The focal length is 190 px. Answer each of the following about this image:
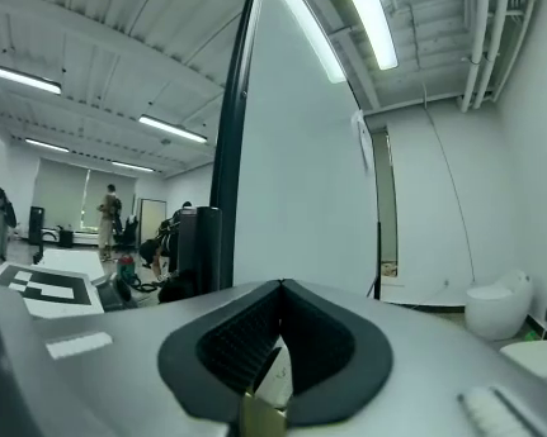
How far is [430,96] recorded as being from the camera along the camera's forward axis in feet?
5.207

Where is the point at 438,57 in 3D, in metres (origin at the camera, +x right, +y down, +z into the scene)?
(1.703, -1.592, 1.134)

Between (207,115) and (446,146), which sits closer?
(446,146)

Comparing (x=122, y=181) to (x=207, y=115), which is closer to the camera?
(x=207, y=115)

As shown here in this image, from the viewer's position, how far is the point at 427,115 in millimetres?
1779

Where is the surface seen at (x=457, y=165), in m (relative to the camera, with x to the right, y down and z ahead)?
(2.109, -0.533, 1.598)

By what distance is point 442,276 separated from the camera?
1727 mm

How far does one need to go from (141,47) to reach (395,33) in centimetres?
243.4

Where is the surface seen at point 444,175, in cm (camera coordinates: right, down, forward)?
(198.2, -43.2, 171.0)

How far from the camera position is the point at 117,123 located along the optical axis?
2.531 meters

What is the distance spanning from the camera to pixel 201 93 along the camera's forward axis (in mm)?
1891

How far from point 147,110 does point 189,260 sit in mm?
3405

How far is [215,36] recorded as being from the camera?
124.0cm

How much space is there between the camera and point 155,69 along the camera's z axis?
146.4cm

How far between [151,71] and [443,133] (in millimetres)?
3563

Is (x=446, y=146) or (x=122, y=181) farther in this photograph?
(x=122, y=181)

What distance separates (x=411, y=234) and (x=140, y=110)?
13.838 feet

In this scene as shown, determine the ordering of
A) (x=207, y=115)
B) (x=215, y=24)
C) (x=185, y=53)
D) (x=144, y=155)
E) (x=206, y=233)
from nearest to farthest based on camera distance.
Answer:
1. (x=206, y=233)
2. (x=215, y=24)
3. (x=185, y=53)
4. (x=207, y=115)
5. (x=144, y=155)

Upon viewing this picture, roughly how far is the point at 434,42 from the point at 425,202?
173.5cm

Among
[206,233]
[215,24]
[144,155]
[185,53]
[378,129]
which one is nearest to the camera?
[206,233]

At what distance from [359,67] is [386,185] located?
1475 mm

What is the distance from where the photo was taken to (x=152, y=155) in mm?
4347

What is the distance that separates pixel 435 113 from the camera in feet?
5.587
